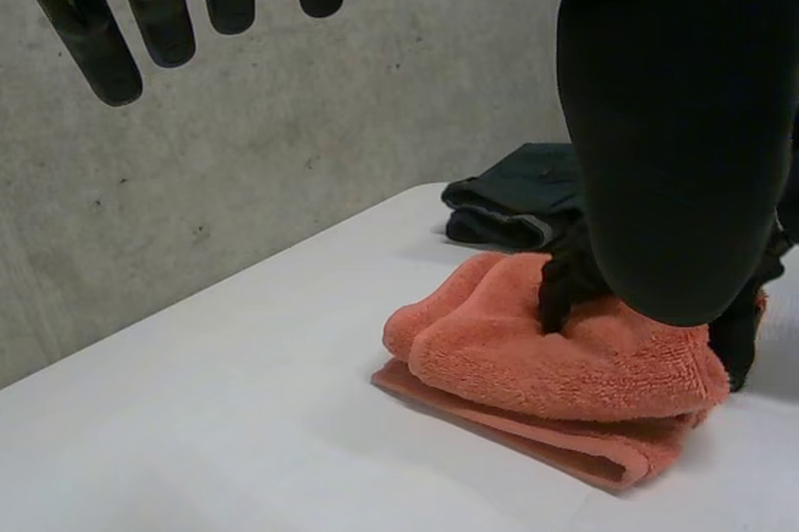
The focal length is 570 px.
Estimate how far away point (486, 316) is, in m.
0.392
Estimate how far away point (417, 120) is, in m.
1.004
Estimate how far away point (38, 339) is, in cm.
61.9
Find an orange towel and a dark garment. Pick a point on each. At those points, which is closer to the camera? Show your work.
Orange towel: pixel (602, 397), depth: about 31.0 cm
Dark garment: pixel (518, 206), depth: about 60.2 cm
Comparison: 31.0 < 60.2
Answer: orange towel
